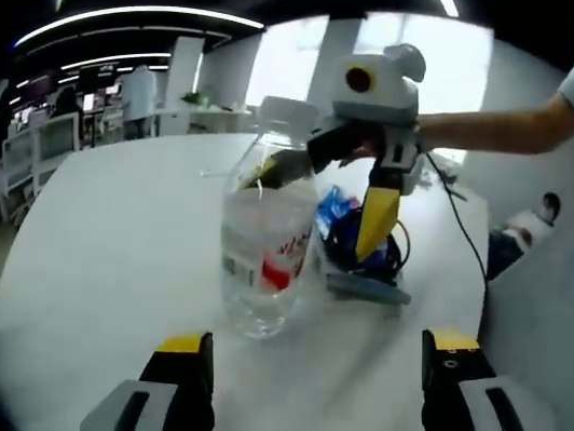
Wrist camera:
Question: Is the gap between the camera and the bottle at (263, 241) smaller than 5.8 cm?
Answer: no

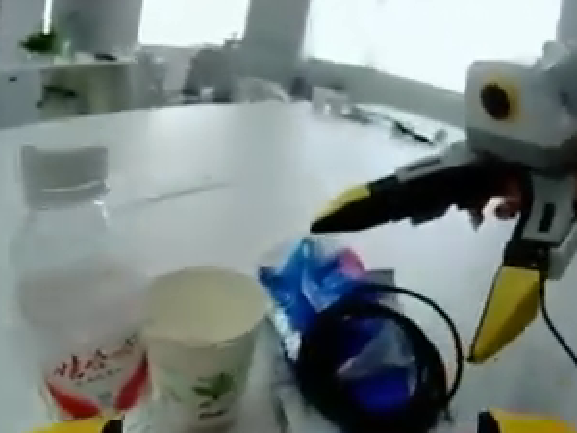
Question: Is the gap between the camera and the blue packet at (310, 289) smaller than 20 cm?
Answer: no

